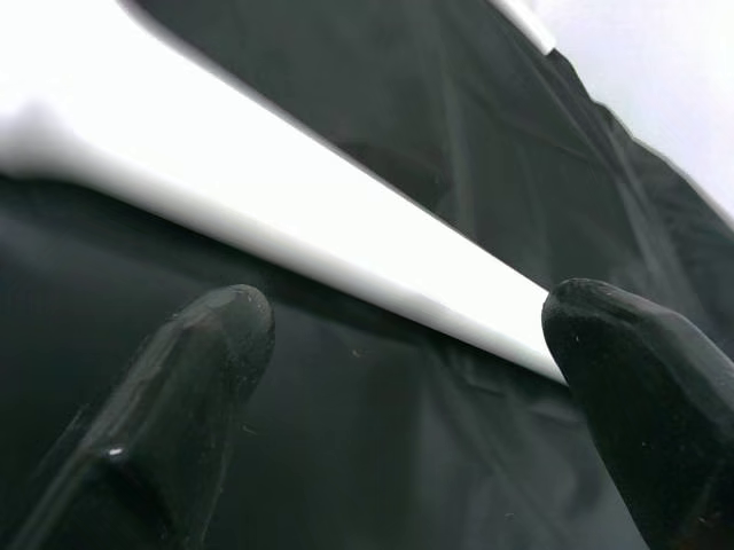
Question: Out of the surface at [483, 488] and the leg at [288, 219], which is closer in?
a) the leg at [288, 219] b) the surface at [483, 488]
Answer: a) the leg at [288, 219]

